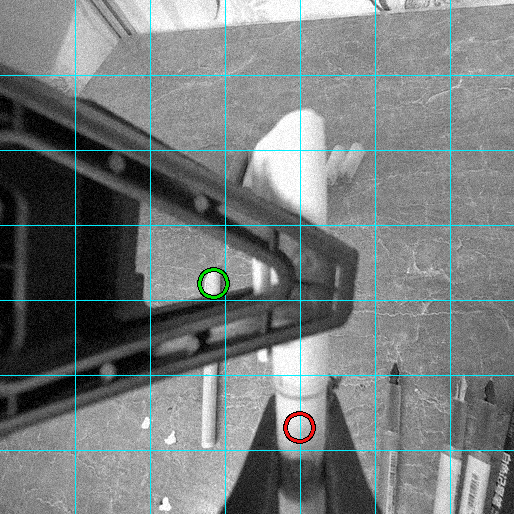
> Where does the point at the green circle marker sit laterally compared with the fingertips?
left by 80mm
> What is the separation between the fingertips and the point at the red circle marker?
approx. 29mm
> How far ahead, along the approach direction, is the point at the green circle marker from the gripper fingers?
approx. 171mm
